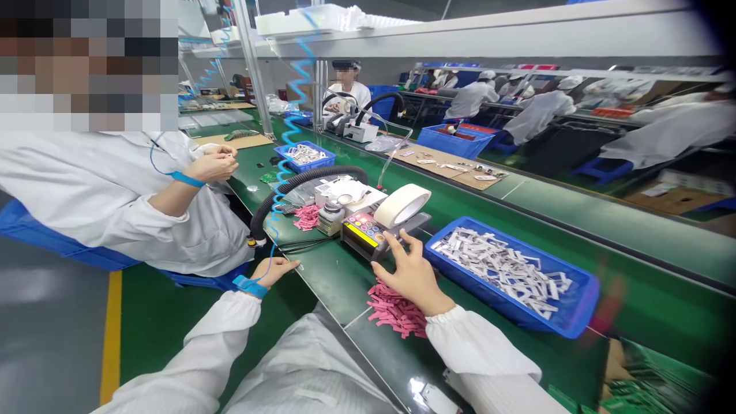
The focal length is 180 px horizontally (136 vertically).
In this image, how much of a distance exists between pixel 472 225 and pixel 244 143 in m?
1.164

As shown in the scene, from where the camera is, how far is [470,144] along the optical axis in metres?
1.852

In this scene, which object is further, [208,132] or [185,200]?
[208,132]

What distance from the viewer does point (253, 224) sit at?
399 millimetres

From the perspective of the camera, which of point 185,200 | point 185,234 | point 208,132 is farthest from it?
point 208,132

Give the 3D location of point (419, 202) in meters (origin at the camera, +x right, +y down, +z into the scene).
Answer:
(0.091, -0.013, 0.360)

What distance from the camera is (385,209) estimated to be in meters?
0.313

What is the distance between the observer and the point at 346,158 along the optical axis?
1281 millimetres

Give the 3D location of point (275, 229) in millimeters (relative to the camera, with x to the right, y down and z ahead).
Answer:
(-254, 84, 458)

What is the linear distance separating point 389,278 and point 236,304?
25.7cm

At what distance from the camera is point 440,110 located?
16.408ft

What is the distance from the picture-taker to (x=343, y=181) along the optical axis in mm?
475

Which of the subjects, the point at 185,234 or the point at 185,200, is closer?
the point at 185,200

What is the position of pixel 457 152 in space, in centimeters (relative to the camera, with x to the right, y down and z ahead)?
(88.1, -74.2, 203.7)

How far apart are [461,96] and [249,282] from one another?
14.080 feet

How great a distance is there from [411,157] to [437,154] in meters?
0.183

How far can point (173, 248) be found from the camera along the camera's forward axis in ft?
1.596

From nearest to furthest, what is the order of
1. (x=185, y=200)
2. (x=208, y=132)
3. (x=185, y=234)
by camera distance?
(x=185, y=200) → (x=185, y=234) → (x=208, y=132)

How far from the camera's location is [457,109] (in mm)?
3335

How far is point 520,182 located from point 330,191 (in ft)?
3.032

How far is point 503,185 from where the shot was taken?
895 mm

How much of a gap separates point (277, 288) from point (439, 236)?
0.978 m
